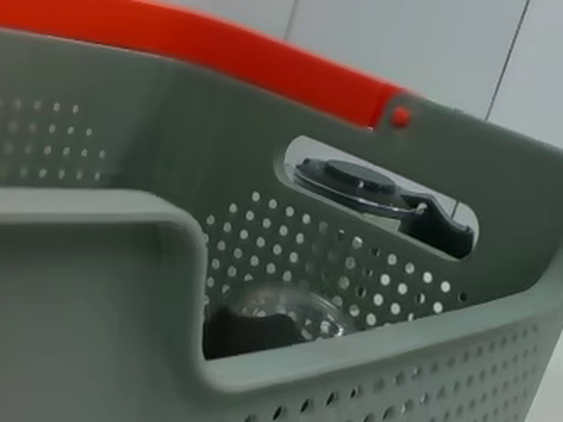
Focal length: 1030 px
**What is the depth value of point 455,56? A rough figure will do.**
I'd say 99 centimeters.

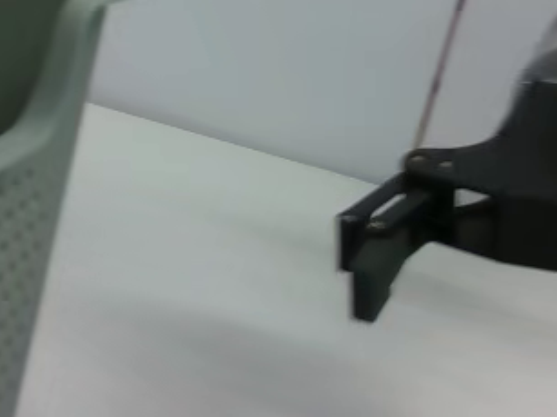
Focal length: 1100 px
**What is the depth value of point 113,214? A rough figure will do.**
I'd say 70 centimeters.

